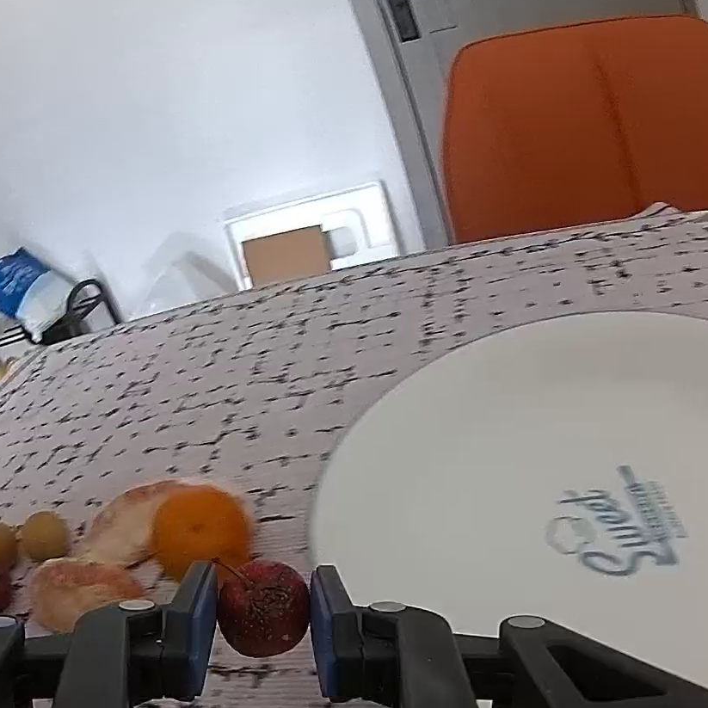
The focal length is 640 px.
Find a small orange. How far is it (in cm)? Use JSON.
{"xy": [199, 522], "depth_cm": 24.3}
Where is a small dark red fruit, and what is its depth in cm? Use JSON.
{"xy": [261, 603], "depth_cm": 12.2}
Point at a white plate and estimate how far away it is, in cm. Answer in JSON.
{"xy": [519, 475], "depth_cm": 24.0}
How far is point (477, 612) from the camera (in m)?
0.20
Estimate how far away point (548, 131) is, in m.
0.60
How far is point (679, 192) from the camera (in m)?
0.60
